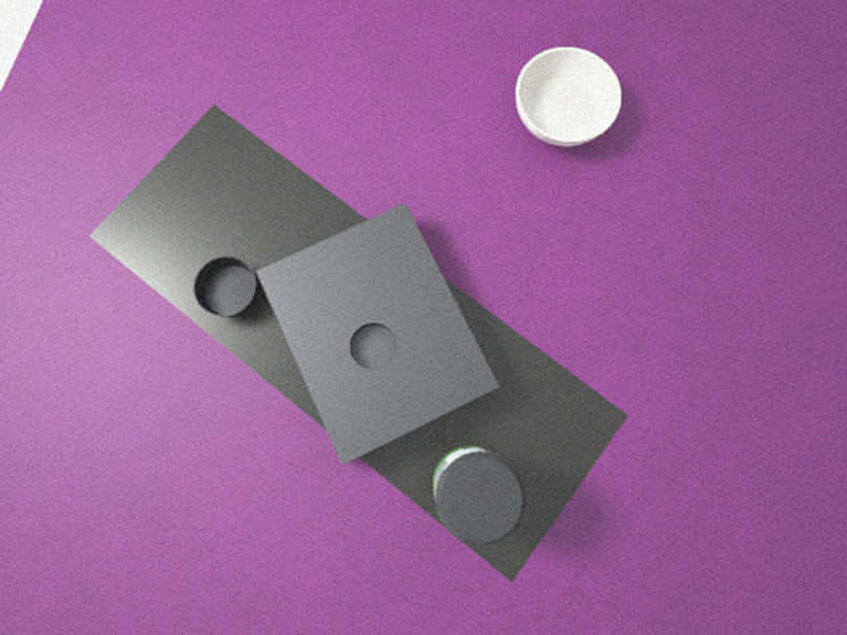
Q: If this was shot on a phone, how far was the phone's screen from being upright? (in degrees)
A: 79 deg
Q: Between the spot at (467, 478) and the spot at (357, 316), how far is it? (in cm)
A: 19 cm
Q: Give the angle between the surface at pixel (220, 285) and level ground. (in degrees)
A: 0 deg
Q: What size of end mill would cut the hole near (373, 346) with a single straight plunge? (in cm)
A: 5 cm
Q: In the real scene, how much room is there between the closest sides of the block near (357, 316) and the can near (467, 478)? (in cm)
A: 4 cm
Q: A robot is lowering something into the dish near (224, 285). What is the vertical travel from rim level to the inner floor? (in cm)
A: 2 cm
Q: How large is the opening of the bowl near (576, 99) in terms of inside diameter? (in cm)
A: 11 cm
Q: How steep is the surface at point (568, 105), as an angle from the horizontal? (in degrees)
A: 0 deg
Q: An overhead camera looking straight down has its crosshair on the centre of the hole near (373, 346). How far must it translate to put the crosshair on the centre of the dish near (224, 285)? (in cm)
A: 17 cm
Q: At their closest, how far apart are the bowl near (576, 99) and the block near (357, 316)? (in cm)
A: 16 cm
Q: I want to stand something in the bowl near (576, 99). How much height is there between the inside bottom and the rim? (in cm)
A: 3 cm
